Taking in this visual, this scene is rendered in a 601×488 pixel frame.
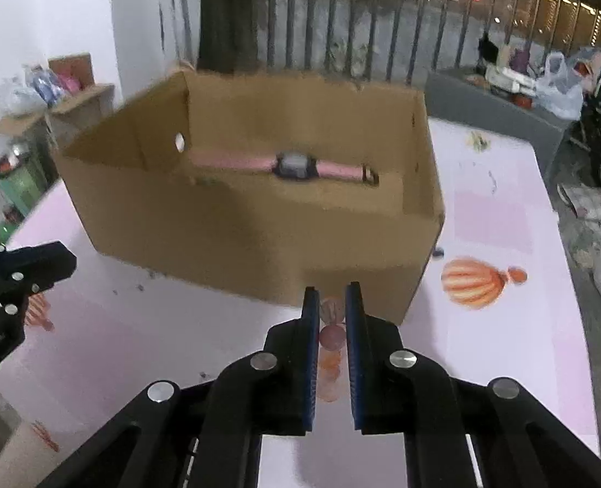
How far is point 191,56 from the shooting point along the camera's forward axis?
1.265 m

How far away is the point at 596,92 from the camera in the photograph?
904mm

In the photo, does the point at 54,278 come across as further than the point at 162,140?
No

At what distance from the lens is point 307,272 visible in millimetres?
218

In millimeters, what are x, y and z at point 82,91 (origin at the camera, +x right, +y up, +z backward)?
(-897, 583, -1039)

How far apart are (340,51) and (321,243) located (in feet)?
7.363

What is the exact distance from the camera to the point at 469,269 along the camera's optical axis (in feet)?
0.927

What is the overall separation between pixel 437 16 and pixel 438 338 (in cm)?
216.7

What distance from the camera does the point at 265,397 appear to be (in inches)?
2.84

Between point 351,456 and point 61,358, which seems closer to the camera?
point 351,456

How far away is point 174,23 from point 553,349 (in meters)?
1.523

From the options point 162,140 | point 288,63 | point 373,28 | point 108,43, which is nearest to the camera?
point 162,140

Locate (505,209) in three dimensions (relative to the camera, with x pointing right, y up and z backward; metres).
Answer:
(0.244, 0.038, -0.345)

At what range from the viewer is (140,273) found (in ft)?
0.917

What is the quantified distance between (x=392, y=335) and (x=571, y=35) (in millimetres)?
2436

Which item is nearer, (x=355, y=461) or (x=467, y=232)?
(x=355, y=461)

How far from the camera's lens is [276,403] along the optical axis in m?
0.070

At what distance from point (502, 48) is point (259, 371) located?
1427mm

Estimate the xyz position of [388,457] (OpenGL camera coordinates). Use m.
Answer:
(0.051, -0.136, -0.174)

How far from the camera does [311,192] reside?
14.17 inches

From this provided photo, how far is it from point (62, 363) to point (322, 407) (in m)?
0.208

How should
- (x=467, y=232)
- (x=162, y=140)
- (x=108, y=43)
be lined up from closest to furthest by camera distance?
(x=467, y=232) < (x=162, y=140) < (x=108, y=43)

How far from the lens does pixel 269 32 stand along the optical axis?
2058 mm
